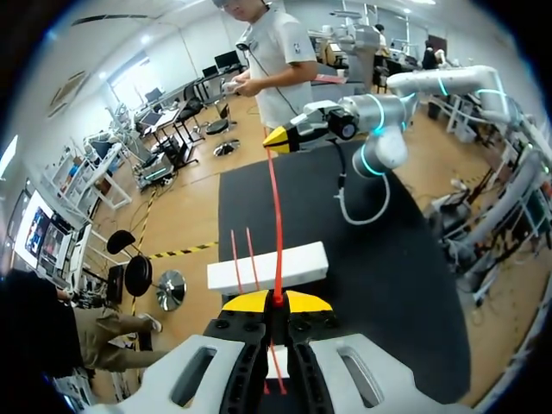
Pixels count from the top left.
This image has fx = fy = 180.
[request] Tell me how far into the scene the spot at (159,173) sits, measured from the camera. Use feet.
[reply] 6.9
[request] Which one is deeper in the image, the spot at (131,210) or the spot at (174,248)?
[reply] spot at (131,210)
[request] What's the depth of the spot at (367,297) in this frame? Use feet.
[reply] 1.3
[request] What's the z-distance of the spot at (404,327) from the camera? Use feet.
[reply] 1.1
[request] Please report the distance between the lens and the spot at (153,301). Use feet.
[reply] 4.2
